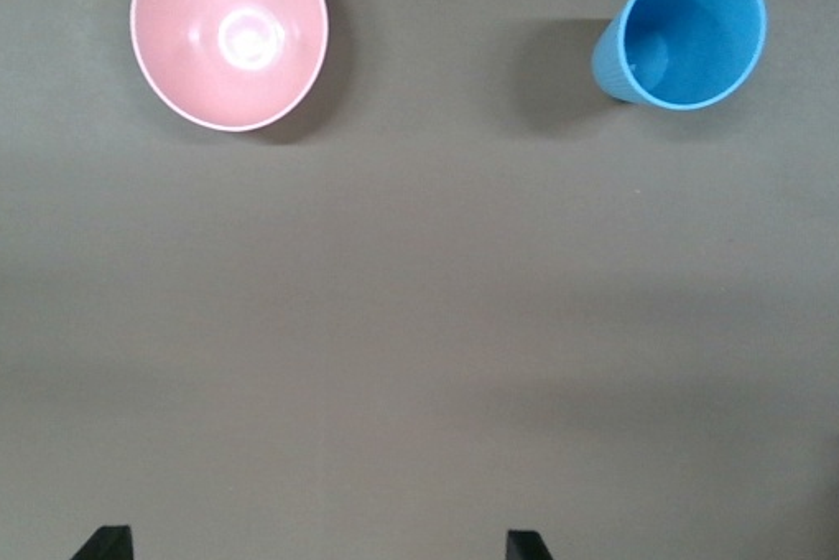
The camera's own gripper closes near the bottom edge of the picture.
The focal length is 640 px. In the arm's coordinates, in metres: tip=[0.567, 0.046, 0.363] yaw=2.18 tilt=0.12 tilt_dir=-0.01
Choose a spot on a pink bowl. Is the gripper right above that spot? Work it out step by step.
Pink bowl: at (229, 9)
Where the gripper would land: (382, 288)
Gap right in the image: about -0.111 m
Gap up in the image: about 0.212 m
Image right, in the arm's axes = (cos(yaw), sin(yaw)) = (cos(2.18), sin(2.18)) = (-0.572, 0.820)
Image up, in the arm's axes = (-sin(yaw), cos(yaw)) = (-0.820, -0.572)
Move = gap right * image right + gap up * image up = -0.111 * (-0.572, 0.820) + 0.212 * (-0.820, -0.572) = (-0.110, -0.212) m
Target = tip + move = (0.567, 0.046) + (-0.110, -0.212) = (0.457, -0.166) m
Length of the move = sqrt((-0.110)^2 + (-0.212)^2) = 0.239 m
Lined up (within 0.02 m)? 0.239 >= 0.02, so no
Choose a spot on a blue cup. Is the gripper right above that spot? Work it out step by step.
Blue cup: at (683, 45)
Where the gripper would land: (382, 288)
Gap right in the image: about 0.211 m
Gap up in the image: about 0.178 m
Image right, in the arm's axes = (cos(yaw), sin(yaw)) = (cos(2.18), sin(2.18)) = (-0.572, 0.820)
Image up, in the arm's axes = (-sin(yaw), cos(yaw)) = (-0.820, -0.572)
Move = gap right * image right + gap up * image up = 0.211 * (-0.572, 0.820) + 0.178 * (-0.820, -0.572) = (-0.267, 0.071) m
Target = tip + move = (0.567, 0.046) + (-0.267, 0.071) = (0.300, 0.117) m
Length of the move = sqrt((-0.267)^2 + 0.071^2) = 0.276 m
Lined up (within 0.02 m)? 0.276 >= 0.02, so no
